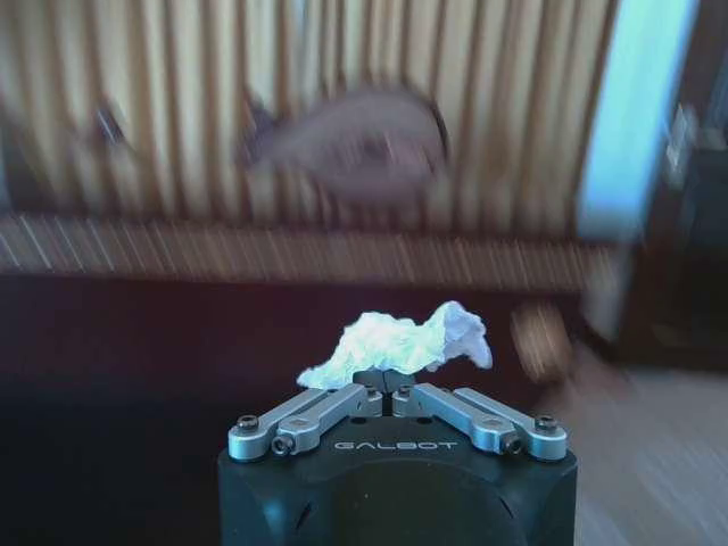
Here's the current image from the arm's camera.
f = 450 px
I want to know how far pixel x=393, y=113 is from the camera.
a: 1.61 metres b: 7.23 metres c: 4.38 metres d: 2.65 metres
a
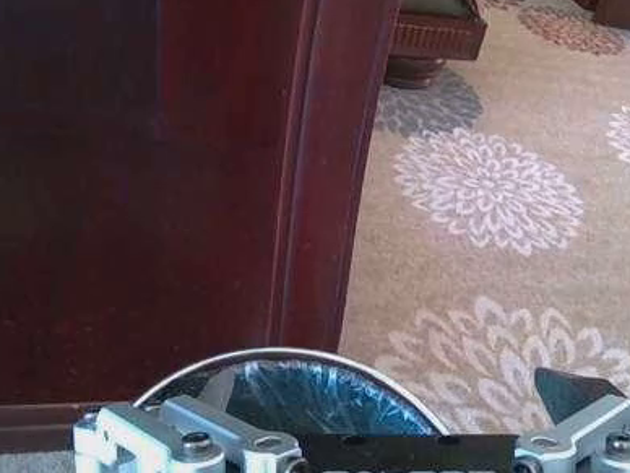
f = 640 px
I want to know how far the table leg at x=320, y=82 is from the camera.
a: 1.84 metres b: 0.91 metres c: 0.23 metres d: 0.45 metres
d
